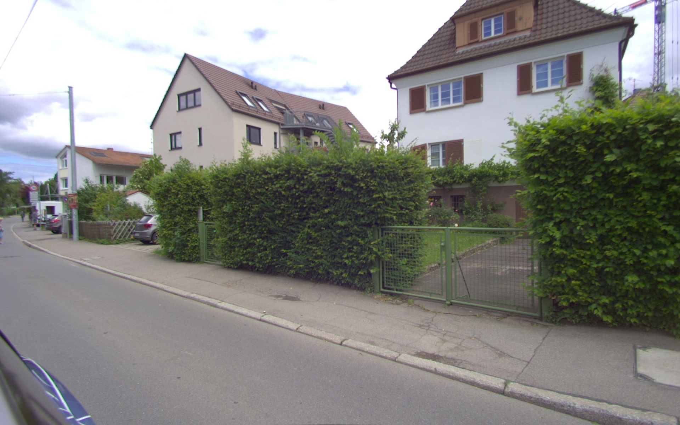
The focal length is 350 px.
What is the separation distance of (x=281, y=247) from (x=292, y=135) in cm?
236

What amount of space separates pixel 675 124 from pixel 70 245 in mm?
22926

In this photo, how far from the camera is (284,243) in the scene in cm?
760

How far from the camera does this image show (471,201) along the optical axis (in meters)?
16.3

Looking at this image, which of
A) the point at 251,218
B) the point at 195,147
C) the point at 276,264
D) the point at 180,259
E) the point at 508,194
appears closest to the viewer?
the point at 276,264

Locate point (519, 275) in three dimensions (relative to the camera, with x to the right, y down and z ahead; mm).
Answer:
(3888, 1304, 7450)

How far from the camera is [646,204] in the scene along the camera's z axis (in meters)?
3.86

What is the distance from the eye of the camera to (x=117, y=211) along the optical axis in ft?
62.5

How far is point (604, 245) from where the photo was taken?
4.12 meters

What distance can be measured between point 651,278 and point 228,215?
801 cm

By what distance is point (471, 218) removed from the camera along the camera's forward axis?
16.5m

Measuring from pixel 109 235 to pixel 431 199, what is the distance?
16546mm

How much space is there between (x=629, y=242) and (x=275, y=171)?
5.75 meters

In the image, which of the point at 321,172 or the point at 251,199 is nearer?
the point at 321,172

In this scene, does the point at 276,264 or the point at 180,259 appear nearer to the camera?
the point at 276,264

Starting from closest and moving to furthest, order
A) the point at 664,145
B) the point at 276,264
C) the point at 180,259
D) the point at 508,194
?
the point at 664,145, the point at 276,264, the point at 180,259, the point at 508,194

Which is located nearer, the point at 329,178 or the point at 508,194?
the point at 329,178

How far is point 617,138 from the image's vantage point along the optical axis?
391 cm

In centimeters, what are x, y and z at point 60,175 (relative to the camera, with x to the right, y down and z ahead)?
(-3760, -474, 4834)

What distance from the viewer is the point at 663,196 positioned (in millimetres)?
3726

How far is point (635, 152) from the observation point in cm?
383

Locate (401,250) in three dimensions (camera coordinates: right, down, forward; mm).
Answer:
(1218, 692, 6423)

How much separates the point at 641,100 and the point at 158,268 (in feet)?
34.9
